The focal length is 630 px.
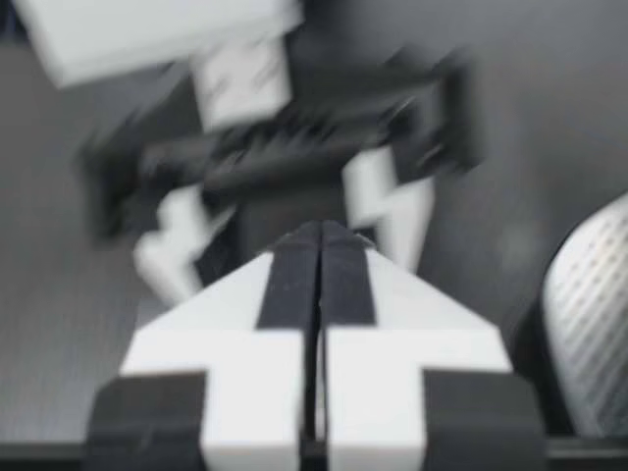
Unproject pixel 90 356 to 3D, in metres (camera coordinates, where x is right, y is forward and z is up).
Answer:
(-0.124, 0.350, -0.063)

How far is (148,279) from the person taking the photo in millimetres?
369

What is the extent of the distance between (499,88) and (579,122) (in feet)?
0.172

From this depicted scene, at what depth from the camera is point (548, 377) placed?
0.985 feet

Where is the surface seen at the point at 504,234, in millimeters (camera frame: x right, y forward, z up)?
(106, 342, 6)

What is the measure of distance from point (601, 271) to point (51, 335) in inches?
11.68

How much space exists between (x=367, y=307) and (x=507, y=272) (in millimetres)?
271

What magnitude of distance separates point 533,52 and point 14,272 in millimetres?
356

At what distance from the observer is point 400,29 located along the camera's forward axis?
430mm

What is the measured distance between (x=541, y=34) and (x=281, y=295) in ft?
1.263

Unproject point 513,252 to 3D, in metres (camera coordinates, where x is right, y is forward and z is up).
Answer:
(0.109, 0.336, -0.004)

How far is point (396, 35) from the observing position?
16.86 inches

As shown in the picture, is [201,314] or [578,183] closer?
[201,314]

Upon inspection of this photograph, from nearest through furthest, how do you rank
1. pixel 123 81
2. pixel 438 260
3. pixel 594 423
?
pixel 594 423
pixel 438 260
pixel 123 81

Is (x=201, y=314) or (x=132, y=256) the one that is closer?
(x=201, y=314)

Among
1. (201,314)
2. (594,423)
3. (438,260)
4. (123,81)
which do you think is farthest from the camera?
(123,81)

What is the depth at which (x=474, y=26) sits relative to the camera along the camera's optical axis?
16.54 inches

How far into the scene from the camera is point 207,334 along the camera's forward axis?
72 millimetres

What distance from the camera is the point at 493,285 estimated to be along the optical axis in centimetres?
32.9

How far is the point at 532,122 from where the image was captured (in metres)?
0.375

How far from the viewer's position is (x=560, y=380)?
0.277 meters

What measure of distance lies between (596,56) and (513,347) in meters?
0.202

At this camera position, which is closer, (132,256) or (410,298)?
(410,298)
